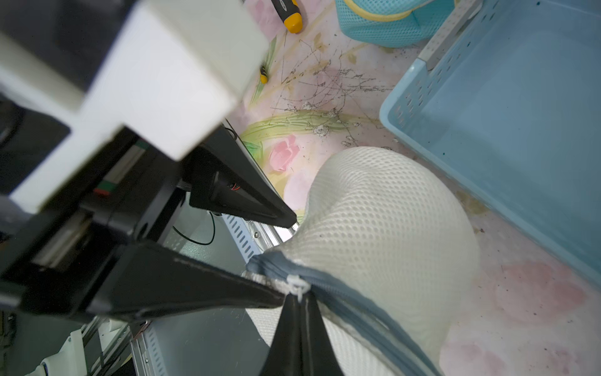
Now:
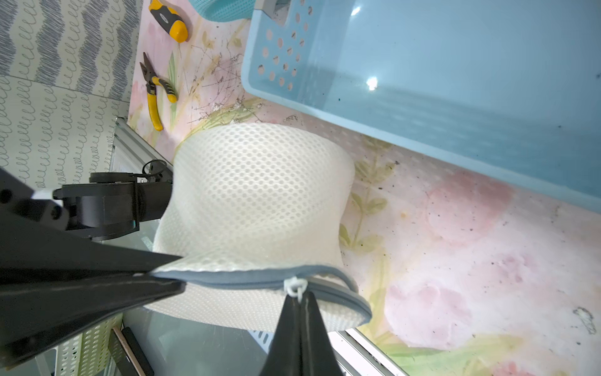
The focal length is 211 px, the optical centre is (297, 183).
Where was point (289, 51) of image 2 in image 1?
[418, 97]
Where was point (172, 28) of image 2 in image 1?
[289, 18]
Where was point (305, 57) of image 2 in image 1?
[423, 104]
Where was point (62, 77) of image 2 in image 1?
hidden
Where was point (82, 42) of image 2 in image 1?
out of view
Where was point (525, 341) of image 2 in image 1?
out of view
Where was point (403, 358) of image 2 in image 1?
out of view
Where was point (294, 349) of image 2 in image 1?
on the gripper
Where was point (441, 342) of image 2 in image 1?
out of view
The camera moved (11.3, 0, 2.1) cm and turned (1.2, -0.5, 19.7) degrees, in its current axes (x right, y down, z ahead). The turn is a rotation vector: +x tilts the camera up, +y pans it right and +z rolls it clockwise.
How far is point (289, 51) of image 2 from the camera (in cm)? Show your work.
Match in image 1: (418, 97)
Lens distortion: small, but non-square pixels can throw off triangulation
Depth by eye ≈ 22.6 cm
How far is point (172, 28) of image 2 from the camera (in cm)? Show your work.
Match in image 1: (289, 18)
Lens distortion: small, but non-square pixels can throw off triangulation
Depth by eye ≈ 35.7 cm
